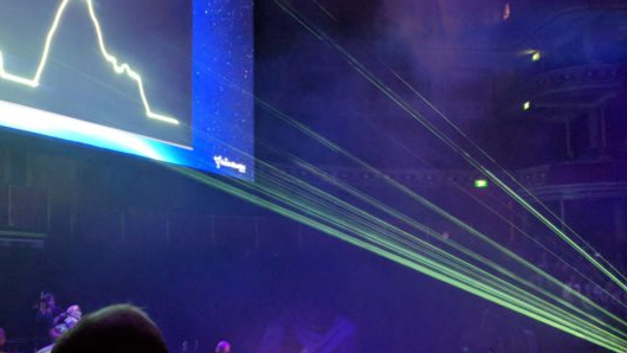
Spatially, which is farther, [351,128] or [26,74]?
[351,128]

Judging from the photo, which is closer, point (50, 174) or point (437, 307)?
point (50, 174)

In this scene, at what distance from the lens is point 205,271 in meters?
16.2

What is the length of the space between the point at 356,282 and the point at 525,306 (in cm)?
488

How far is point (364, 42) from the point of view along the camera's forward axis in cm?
2424

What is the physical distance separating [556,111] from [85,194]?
17.4 metres

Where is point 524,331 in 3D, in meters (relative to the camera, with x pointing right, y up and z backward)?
(5.59, -4.09, -18.68)

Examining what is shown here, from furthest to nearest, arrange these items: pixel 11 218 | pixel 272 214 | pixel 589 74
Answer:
pixel 589 74, pixel 272 214, pixel 11 218

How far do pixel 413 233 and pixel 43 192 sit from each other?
13.7m

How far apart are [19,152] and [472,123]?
57.7 ft

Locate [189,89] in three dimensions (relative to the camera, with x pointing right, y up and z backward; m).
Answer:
(-1.63, 1.15, -9.38)

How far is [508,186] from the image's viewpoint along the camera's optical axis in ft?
83.7

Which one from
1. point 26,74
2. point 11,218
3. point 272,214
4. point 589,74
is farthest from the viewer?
point 589,74

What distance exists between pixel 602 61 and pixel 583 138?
9.48 feet

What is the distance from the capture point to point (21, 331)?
1217 cm

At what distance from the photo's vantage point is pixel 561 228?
2405 cm

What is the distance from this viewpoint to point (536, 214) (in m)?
24.7

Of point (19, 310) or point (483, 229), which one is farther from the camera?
point (483, 229)

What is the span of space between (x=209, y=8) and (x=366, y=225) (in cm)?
1376

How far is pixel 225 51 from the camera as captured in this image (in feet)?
33.9

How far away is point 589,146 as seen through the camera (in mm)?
24184

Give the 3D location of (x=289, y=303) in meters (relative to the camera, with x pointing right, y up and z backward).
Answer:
(-0.59, -3.11, -17.32)

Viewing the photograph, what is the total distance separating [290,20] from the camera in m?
22.2
